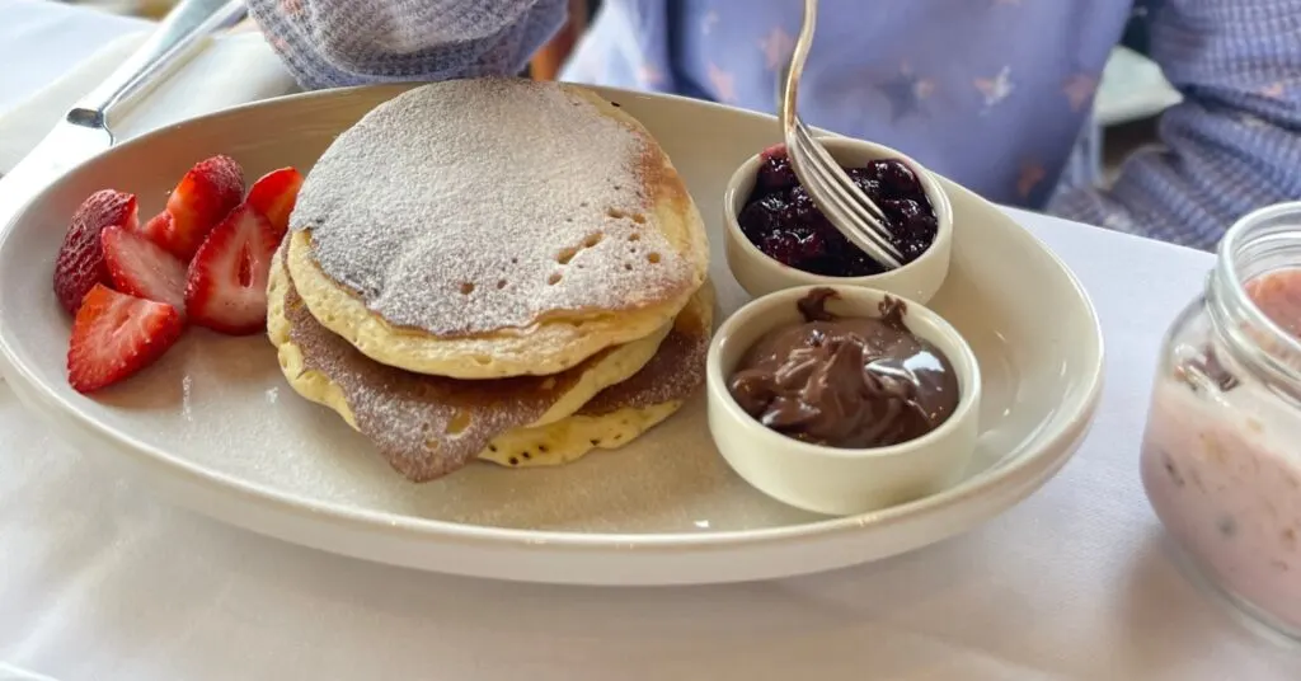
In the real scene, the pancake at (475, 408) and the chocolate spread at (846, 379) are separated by 10 cm, point to point.
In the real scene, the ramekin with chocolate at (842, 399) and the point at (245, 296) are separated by 18 cm, point to point.
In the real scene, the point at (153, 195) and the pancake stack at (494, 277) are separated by 15 cm, point to point.
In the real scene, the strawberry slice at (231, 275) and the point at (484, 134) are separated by 9 cm, point to point.
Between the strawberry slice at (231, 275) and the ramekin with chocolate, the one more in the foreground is the ramekin with chocolate.
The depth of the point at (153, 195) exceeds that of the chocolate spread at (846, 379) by 12 cm.
